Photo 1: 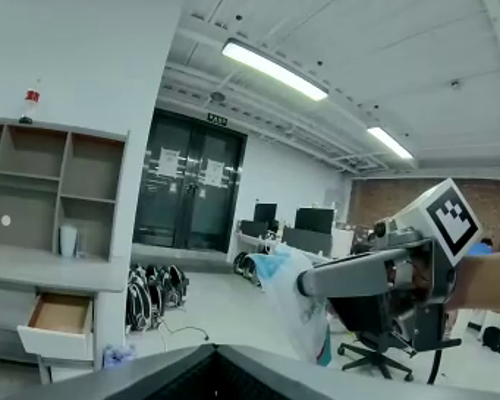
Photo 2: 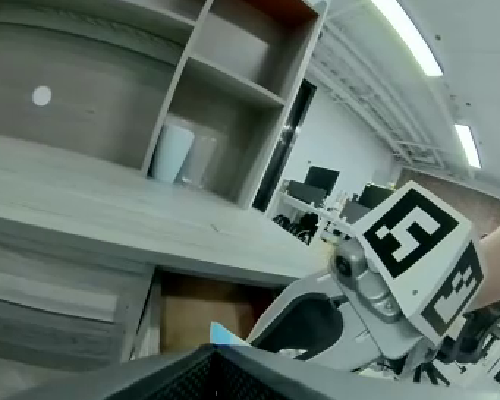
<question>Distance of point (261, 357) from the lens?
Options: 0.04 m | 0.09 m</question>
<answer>0.09 m</answer>
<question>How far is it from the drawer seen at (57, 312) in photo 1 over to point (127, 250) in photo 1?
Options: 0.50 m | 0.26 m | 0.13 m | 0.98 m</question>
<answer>0.50 m</answer>
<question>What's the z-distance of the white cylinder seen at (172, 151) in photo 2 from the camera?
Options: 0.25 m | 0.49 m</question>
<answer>0.49 m</answer>
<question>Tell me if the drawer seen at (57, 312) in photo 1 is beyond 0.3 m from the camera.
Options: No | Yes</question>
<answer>Yes</answer>
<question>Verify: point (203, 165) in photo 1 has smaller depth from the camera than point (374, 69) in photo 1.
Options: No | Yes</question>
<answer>No</answer>
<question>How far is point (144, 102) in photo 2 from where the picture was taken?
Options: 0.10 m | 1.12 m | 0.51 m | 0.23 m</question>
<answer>0.51 m</answer>
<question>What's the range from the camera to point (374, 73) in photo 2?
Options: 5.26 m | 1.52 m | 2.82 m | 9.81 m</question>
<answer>2.82 m</answer>
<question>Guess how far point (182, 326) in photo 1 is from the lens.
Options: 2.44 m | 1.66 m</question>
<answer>1.66 m</answer>
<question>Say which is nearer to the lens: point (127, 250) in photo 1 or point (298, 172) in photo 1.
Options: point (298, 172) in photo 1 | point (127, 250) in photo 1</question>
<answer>point (127, 250) in photo 1</answer>
